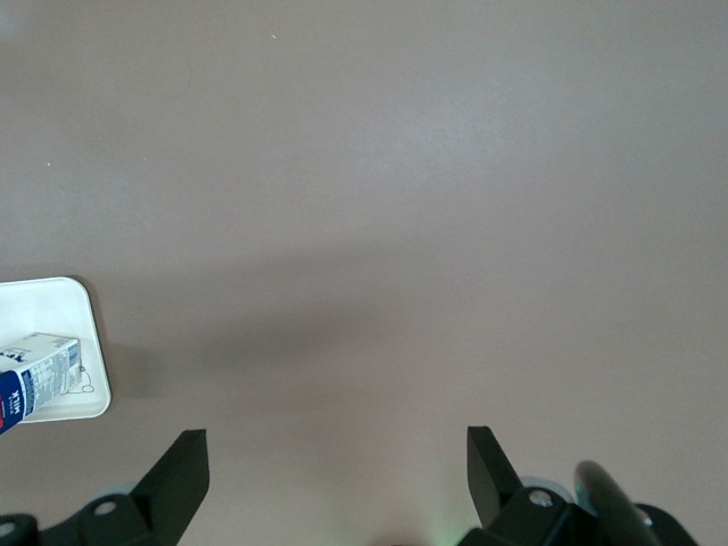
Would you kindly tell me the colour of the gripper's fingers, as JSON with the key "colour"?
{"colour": "black"}
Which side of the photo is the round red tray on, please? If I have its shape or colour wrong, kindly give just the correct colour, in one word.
White
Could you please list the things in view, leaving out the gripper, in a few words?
A tray and a carton
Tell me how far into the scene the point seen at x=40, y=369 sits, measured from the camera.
I'd estimate 57.0 cm.
